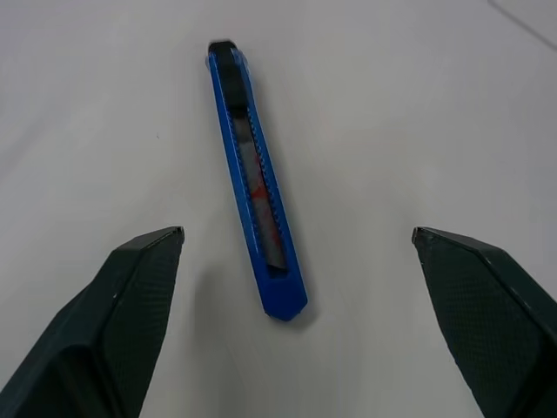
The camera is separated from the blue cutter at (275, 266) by 11 cm.
